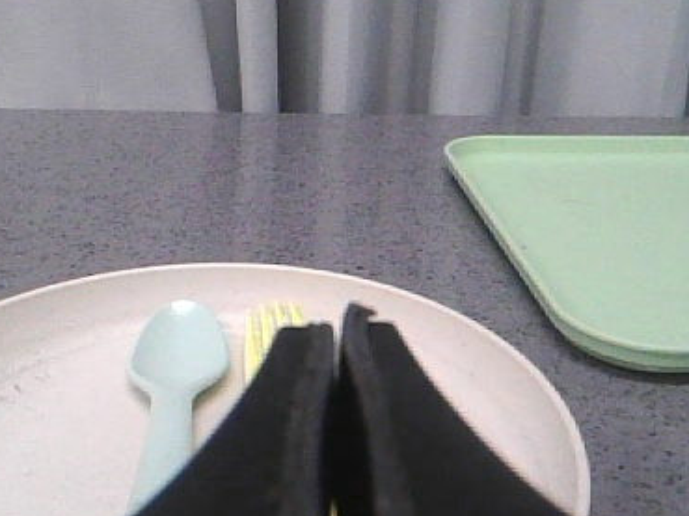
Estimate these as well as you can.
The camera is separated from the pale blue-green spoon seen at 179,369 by 30.2 cm.
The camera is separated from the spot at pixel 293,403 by 9.5 cm.
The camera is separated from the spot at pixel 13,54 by 62.0 cm.
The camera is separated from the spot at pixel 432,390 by 9.9 cm.
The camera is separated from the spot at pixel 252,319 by 33.3 cm.
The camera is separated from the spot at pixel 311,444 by 8.9 cm.
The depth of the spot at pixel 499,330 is 36.1 cm.
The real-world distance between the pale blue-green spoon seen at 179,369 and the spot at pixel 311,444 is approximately 22.0 cm.
